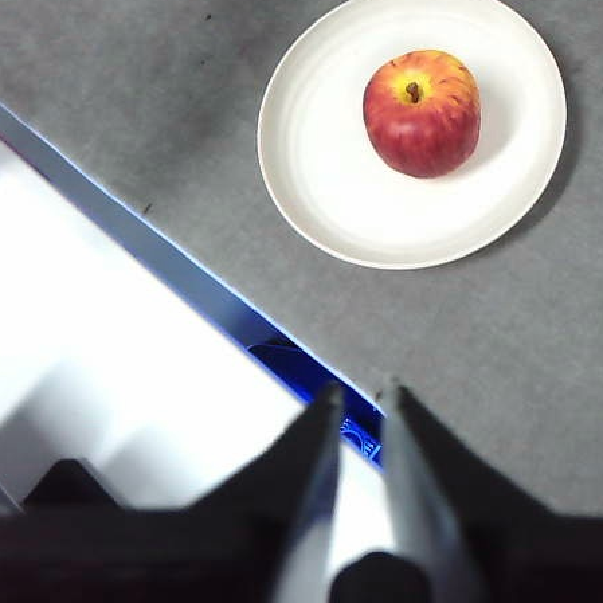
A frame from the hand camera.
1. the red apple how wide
approx. 6.8 centimeters
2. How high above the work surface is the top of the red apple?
approx. 6.6 centimeters
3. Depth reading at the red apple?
approx. 34.3 centimeters
